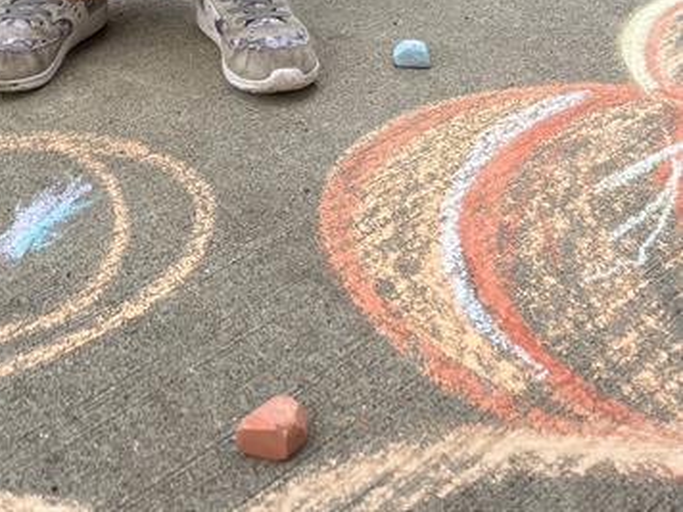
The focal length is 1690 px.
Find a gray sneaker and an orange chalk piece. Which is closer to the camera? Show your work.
Gray sneaker: at (29, 41), depth ≈ 126.8 cm
Orange chalk piece: at (273, 430), depth ≈ 91.8 cm
Depths: 91.8 < 126.8
Closer to the camera: orange chalk piece
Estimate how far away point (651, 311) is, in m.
0.998
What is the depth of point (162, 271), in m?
1.047
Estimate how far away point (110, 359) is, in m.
0.984
